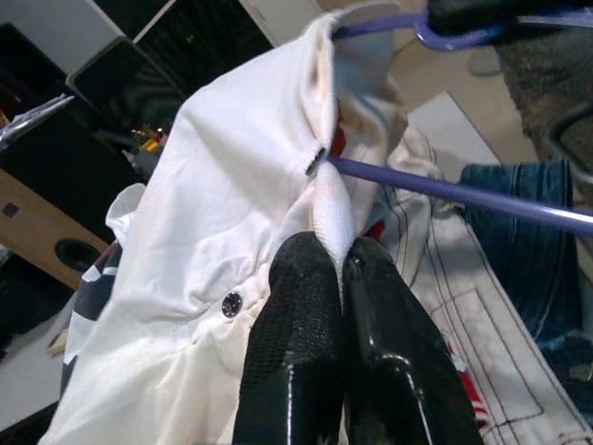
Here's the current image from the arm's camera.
Operator: What's the depth of the spot at (382, 292) in this frame in mm?
Robot: 67 millimetres
Operator: please estimate depth for the spot at (448, 115)
[mm]
Robot: 463 millimetres
Operator: How far back from the lens is the spot at (85, 368) in mm?
Robot: 164 millimetres
Operator: does the spot at (67, 179) exceed 600 millimetres in distance from the camera
(Y/N)
Robot: Y
Operator: Compute the depth of the spot at (502, 305) in camera coordinates. [mm]
Robot: 220 millimetres
